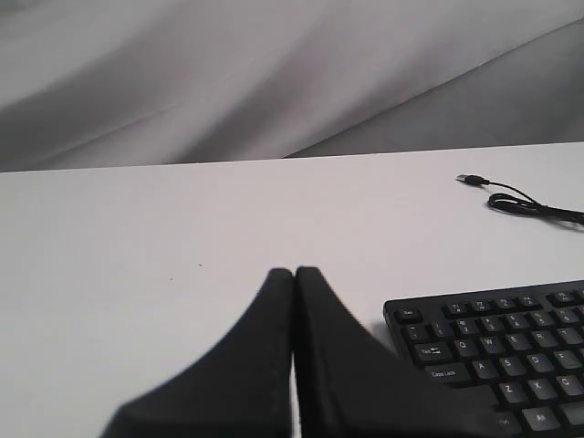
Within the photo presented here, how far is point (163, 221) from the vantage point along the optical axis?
0.509 m

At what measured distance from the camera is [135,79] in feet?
2.345

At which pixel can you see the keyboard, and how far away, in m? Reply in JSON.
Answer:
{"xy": [498, 337], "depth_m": 0.327}

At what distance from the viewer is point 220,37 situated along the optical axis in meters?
0.689

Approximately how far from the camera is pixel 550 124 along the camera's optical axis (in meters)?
0.853

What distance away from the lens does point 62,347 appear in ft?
1.205

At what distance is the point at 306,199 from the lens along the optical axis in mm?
536

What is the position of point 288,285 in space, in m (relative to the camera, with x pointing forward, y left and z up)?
(0.113, 0.000, -0.022)

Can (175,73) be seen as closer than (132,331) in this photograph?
No

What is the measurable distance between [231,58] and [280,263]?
1.330ft

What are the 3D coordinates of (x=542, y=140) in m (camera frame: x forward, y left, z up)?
(0.870, -0.484, 0.111)

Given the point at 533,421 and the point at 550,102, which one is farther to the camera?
the point at 550,102

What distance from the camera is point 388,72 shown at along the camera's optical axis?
30.35 inches

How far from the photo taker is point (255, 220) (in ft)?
1.657

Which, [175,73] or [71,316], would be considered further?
[175,73]

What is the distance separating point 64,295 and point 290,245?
217mm

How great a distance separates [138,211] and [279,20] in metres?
0.365

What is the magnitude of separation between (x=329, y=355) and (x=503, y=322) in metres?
0.305

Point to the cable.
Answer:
(537, 207)
